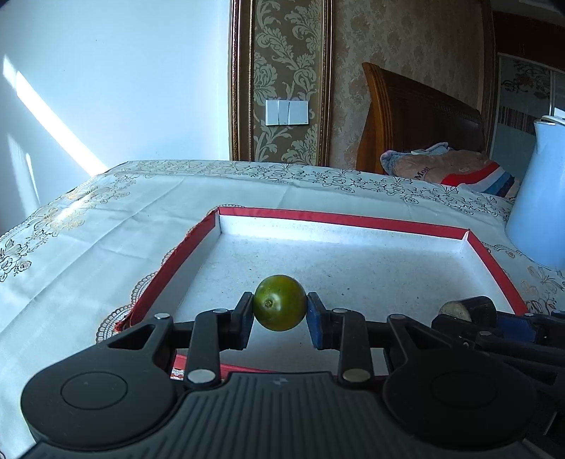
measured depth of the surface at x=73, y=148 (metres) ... 0.604
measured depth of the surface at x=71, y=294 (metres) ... 0.206
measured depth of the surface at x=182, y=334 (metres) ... 0.093
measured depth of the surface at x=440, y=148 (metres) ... 1.279
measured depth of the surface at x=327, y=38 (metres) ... 0.791
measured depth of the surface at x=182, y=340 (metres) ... 0.093
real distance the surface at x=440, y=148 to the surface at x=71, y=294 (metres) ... 1.681
